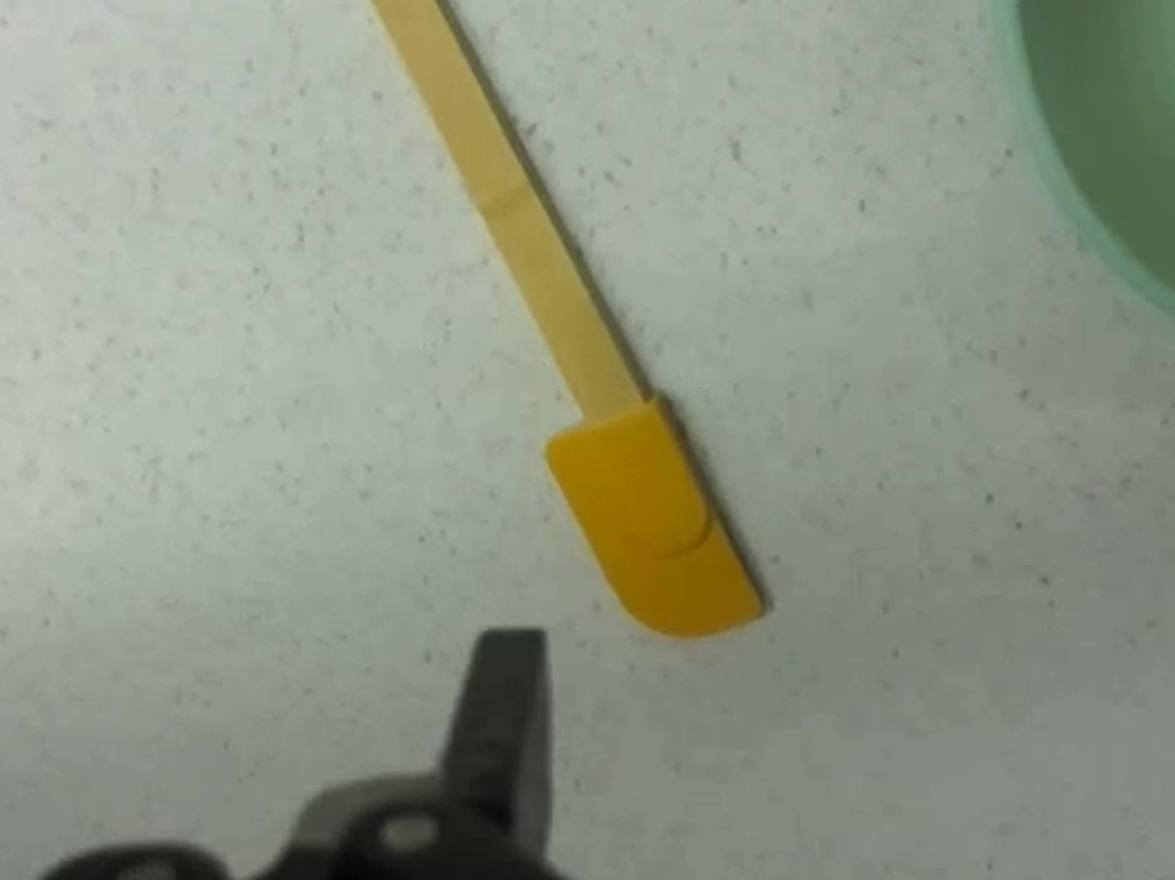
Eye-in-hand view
What width must the gripper clear to close on the yellow blade at <627, 485>? I need it in inches. Answer in JSON. -> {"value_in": 1.4}
